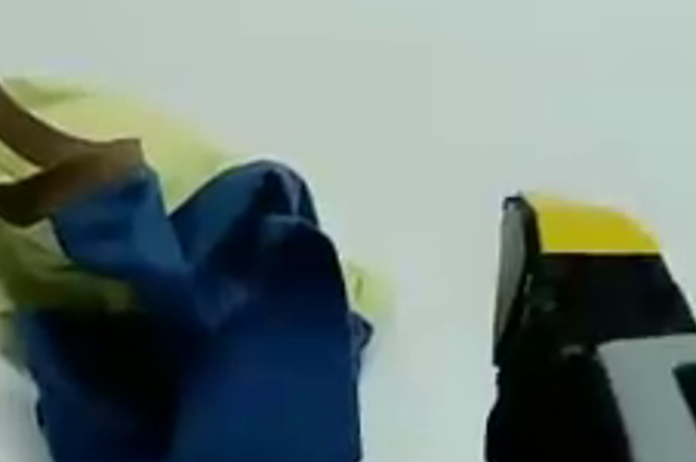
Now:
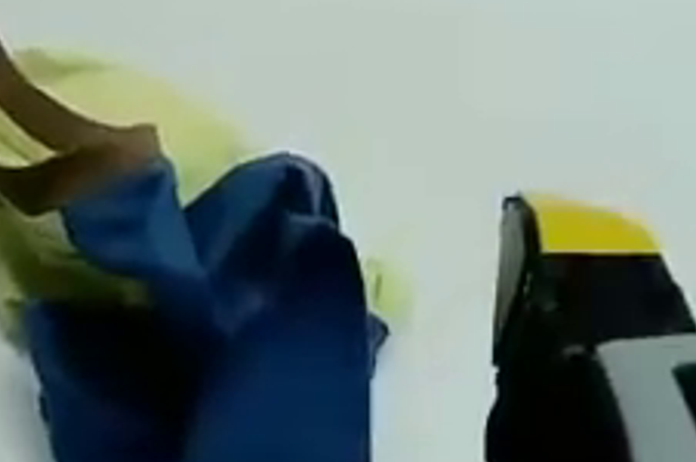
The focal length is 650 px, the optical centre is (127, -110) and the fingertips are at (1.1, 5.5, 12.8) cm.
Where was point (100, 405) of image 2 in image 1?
[93, 404]
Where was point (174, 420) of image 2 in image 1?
[161, 413]
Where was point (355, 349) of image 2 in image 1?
[339, 346]
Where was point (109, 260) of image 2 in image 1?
[97, 262]
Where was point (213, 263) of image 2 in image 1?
[198, 258]
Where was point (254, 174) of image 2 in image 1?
[234, 181]
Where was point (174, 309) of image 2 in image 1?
[159, 307]
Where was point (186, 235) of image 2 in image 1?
[171, 236]
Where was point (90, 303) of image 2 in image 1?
[80, 312]
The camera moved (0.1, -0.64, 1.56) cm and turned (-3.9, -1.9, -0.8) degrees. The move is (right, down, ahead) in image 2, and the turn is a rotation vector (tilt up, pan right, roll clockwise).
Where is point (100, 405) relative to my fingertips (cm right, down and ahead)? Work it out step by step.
In image 1: (93, 404)
Lens distortion: large, but it has little effect on this depth
Without the rotation = (93, 404) rotated by (3.9, 1.9, 0.8) degrees = (109, 335)
Shift in y = 335 − 405 = -70 px
Pixels from centre = 335 − (-110) = 445 px
Depth = (focal length × move down − pixels from centre × move ahead) / shift = (650 × (-0.64) − 445 × 1.56) / (-70) = (-416 − 694.2) / (-70) = -1110.2 / (-70) = 15.9 cm
Right of the camera ≈ -0.9 cm
Down from the camera ≈ 16.4 cm
From the fingertips = (right, down, depth) − fingertips = (-0.9, 16.4, 15.9) − (1.1, 5.5, 12.8) = (-2.0, 10.9, 3.1) cm
Would closing now pinch that exact spot? no
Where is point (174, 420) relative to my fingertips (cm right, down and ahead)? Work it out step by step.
In image 1: (161, 413)
Lens distortion: large, but it has little effect on this depth
Without the rotation = (161, 413) rotated by (3.9, 1.9, 0.8) degrees = (174, 345)
Shift in y = 345 − 420 = -75 px
Pixels from centre = 345 − (-110) = 455 px
Depth = (focal length × move down − pixels from centre × move ahead) / shift = (650 × (-0.64) − 455 × 1.56) / (-75) = (-416 − 709.8) / (-75) = -1125.8 / (-75) = 15.0 cm
Right of the camera ≈ 1.4 cm
Down from the camera ≈ 16.3 cm
From the fingertips = (right, down, depth) − fingertips = (1.4, 16.3, 15.0) − (1.1, 5.5, 12.8) = (0.3, 10.8, 2.2) cm
Would closing now pinch that exact spot? no
